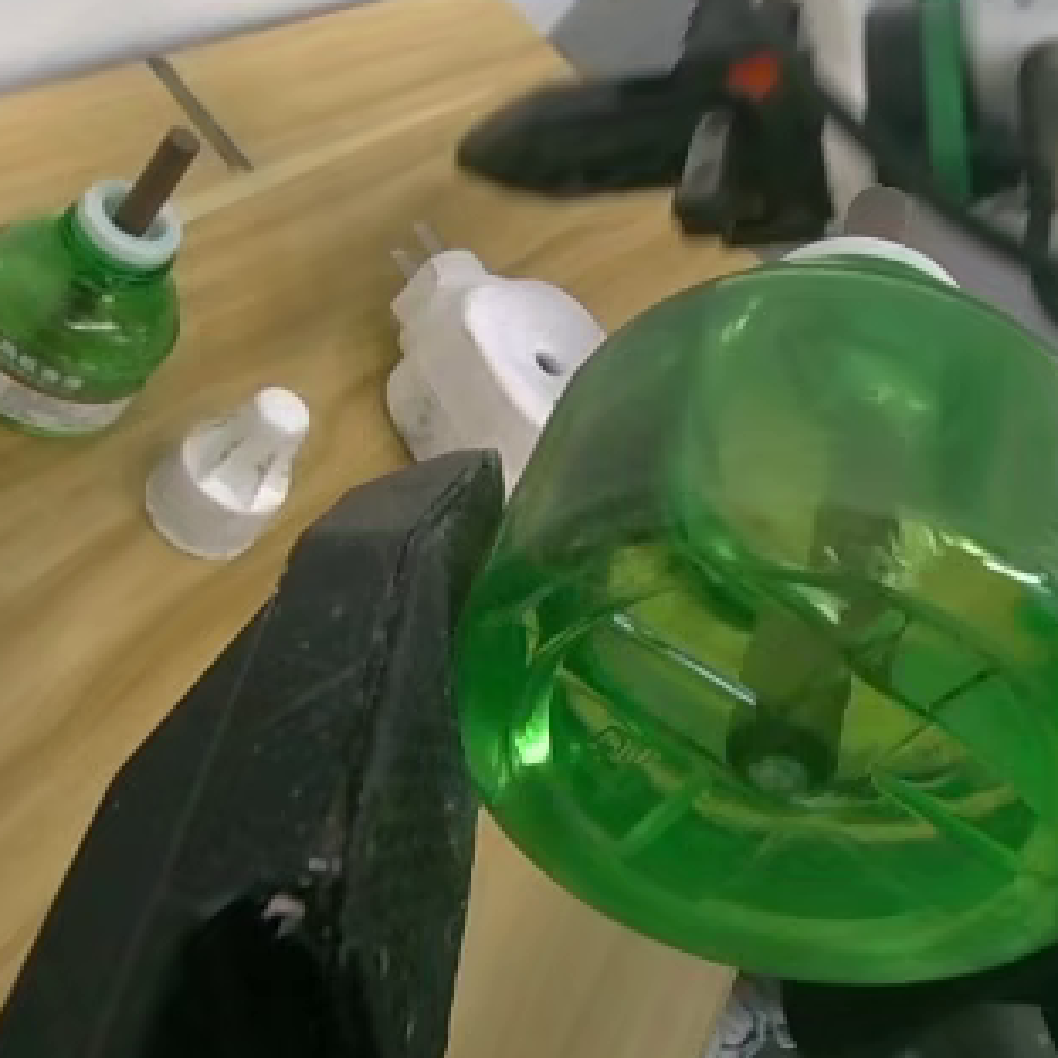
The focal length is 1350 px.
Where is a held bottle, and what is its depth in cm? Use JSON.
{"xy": [801, 605], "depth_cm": 7.8}
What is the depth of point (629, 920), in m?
0.091
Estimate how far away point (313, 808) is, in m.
0.060
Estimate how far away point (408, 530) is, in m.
0.082
